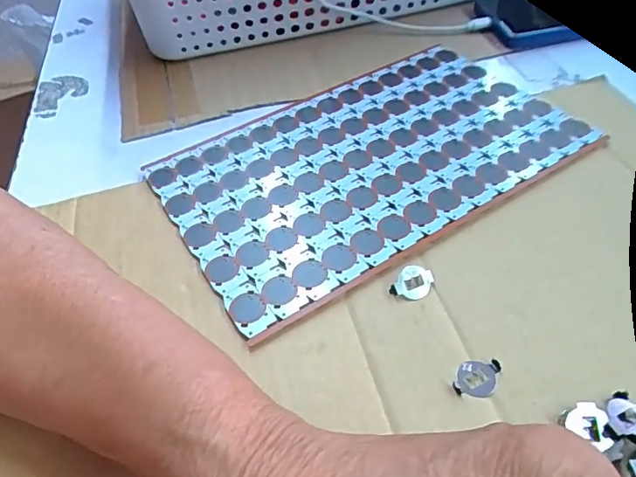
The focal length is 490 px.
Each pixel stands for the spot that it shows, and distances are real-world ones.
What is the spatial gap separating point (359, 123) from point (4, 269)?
0.23 metres

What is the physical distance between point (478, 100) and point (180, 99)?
8.78 inches

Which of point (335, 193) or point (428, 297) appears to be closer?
point (428, 297)

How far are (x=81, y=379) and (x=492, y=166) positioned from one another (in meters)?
0.25

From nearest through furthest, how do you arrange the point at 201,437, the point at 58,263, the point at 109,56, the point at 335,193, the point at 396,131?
the point at 201,437 → the point at 58,263 → the point at 335,193 → the point at 396,131 → the point at 109,56

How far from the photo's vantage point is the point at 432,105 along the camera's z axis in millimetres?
345

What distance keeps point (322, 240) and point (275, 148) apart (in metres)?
0.09

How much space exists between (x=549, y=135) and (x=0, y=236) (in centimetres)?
30.7

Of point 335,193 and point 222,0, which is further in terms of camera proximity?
point 222,0

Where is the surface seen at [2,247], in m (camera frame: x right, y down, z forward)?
(-0.123, 0.004, 0.192)

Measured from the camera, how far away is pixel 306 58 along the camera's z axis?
17.04 inches

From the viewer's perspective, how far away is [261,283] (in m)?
0.25

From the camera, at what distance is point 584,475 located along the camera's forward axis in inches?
4.14

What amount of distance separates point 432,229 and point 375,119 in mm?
108

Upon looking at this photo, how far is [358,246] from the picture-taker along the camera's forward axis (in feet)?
0.86

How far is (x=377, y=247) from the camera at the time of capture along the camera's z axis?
0.26 metres

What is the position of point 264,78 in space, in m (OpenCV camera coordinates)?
(-0.046, -0.136, 0.418)

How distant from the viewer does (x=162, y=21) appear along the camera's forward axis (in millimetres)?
379

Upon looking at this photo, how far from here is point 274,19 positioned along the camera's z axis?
400 mm

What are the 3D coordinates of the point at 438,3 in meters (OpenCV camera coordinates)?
(0.109, -0.211, 0.443)

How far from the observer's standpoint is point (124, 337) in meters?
0.16

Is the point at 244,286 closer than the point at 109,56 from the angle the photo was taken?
Yes

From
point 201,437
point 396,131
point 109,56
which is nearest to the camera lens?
point 201,437
